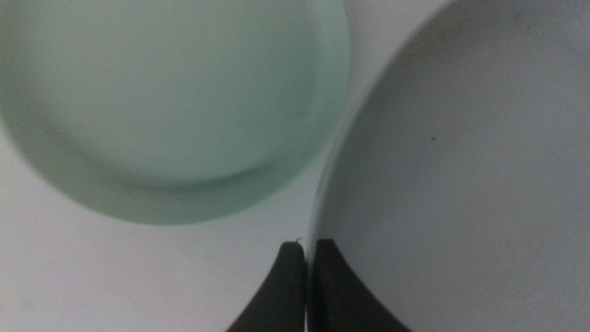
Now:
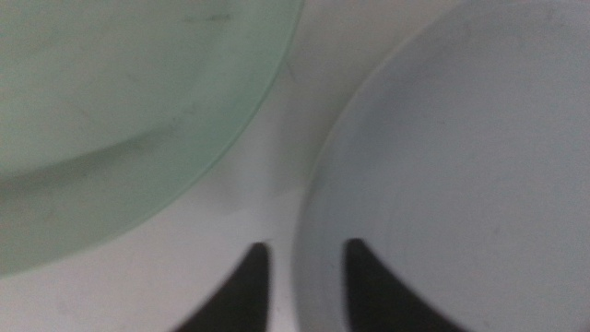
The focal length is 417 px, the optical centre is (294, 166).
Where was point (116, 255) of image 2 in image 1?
[233, 232]
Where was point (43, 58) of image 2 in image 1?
[213, 128]
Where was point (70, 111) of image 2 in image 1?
[221, 153]
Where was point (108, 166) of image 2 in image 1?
[235, 183]
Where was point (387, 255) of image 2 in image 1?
[388, 252]
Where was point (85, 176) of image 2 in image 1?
[223, 187]
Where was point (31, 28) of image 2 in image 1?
[209, 113]
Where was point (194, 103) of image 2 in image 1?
[280, 153]
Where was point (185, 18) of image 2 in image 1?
[280, 111]
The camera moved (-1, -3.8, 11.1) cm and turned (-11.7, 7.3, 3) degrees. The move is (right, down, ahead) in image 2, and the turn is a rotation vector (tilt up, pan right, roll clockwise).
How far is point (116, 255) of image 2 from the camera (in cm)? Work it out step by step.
Same point in image 1: (233, 232)
Lens distortion: small
Corrected for the turn = (233, 232) rotated by (11.7, -7.3, -3) degrees = (180, 151)
Disparity in y = 151 - 255 = -104 px
Pixels from centre = 151 - 166 = -15 px
Depth = (focal length × move down - pixels from centre × move ahead) / disparity = (417 × (-3.8) - (-15) × 11.1) / (-104) = (-1584.6 - (-166.5)) / (-104) = -1418.1 / (-104) = 13.6 cm
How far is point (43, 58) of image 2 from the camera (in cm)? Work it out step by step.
Same point in image 1: (213, 128)
Lens distortion: small
Corrected for the turn = (213, 128) rotated by (11.7, -7.3, -3) degrees = (147, 42)
Disparity in x = 147 - 43 = 104 px
Pixels from centre = 147 - 294 = -147 px
Depth = (focal length × move right - pixels from centre × move ahead) / disparity = (417 × (-1) - (-147) × 11.1) / 104 = (-417 - (-1631.7)) / 104 = 1214.7 / 104 = 11.7 cm
